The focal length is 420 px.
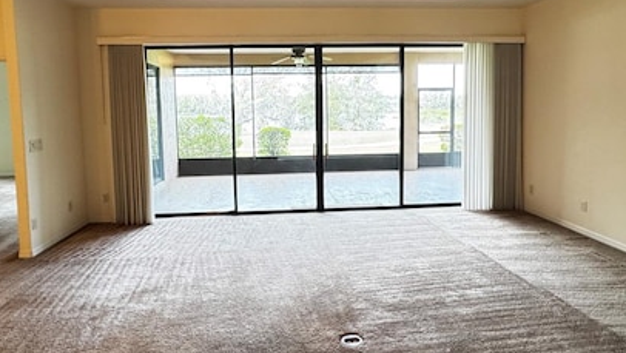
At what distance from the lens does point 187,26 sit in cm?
499

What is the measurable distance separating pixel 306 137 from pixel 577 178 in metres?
4.00

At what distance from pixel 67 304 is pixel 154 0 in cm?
323

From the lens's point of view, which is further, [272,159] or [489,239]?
[272,159]

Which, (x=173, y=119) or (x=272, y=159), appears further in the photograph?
(x=272, y=159)

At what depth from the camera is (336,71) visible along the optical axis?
7581 millimetres

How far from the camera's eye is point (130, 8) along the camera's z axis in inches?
192

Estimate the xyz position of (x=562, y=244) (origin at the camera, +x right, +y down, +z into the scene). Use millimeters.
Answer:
(2533, 672, 4415)

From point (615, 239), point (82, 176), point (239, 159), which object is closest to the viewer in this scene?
point (615, 239)

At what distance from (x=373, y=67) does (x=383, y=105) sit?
0.75m

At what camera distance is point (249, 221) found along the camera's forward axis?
5.37 m

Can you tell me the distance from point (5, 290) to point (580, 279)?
4676 millimetres

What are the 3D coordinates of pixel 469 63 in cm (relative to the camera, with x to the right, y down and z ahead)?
(207, -150, 549)

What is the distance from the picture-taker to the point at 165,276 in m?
3.73

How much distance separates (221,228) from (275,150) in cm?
276

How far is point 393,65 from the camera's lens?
26.0 ft

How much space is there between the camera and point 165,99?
6395 millimetres

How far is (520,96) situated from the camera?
5.50m

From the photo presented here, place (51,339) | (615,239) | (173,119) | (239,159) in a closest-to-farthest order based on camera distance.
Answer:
(51,339) < (615,239) < (173,119) < (239,159)

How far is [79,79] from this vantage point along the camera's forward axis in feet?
16.5

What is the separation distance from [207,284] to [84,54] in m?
3.38

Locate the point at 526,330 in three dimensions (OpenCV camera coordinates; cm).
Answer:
(137, 97, 283)
